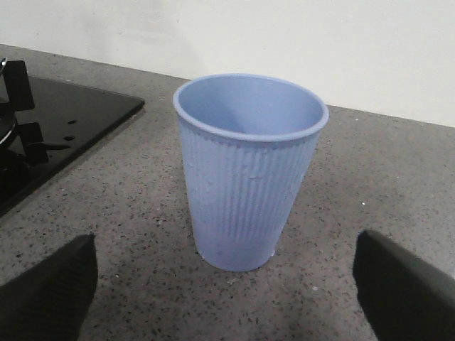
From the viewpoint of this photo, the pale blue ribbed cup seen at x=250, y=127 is 22.3 centimeters away.
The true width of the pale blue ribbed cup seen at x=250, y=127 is 6.8 centimeters.
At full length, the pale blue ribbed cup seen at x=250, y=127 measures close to 11.5 centimeters.
